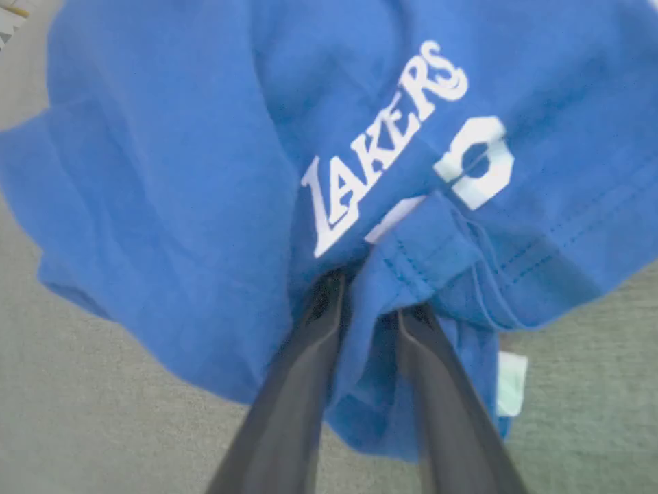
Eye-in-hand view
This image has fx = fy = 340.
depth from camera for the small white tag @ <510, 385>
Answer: 9 centimeters
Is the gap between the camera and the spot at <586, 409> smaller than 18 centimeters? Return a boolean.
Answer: true
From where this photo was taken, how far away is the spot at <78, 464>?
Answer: 20 centimeters
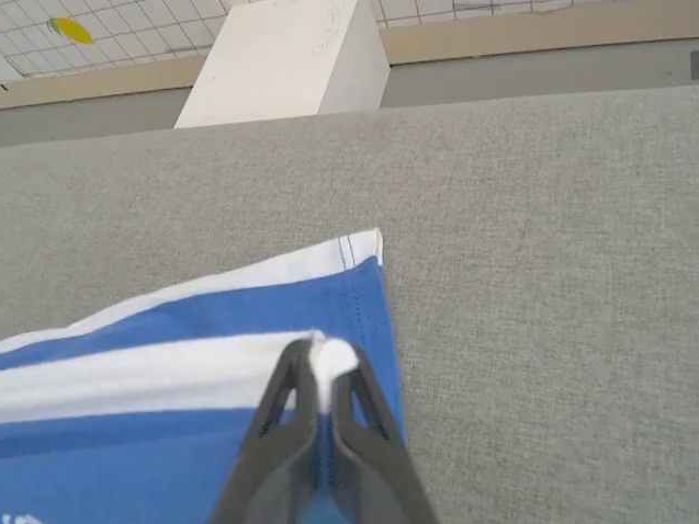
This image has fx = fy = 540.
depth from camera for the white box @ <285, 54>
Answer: 73 centimeters
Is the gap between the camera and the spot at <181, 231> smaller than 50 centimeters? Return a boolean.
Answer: true
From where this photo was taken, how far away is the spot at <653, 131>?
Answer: 25 centimeters
